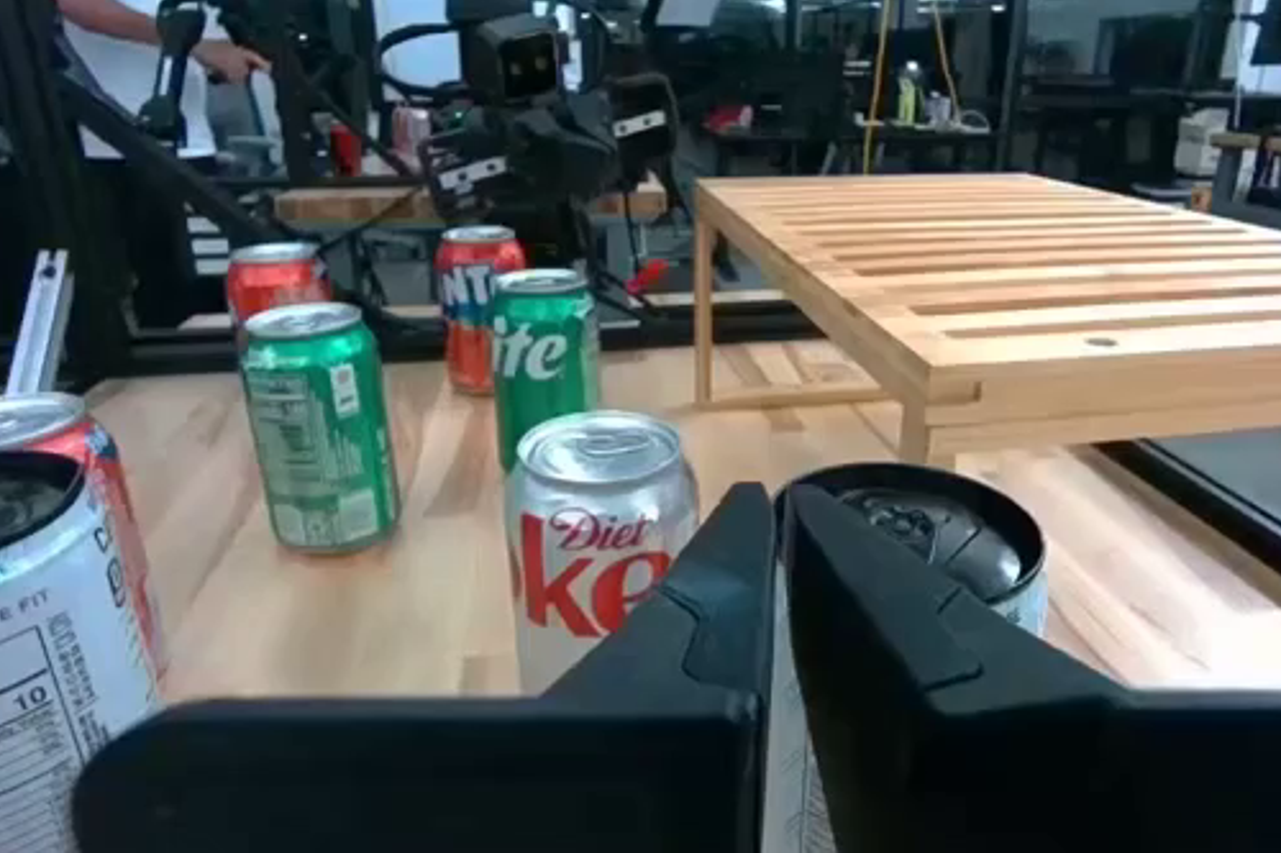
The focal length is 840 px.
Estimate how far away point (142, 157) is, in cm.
72.6
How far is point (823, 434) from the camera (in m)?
0.604
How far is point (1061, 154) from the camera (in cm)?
420.6
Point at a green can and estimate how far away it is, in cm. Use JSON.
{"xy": [313, 377], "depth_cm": 40.0}
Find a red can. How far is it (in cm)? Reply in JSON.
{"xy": [477, 254], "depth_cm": 61.9}
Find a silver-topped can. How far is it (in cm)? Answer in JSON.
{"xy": [603, 482], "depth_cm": 25.5}
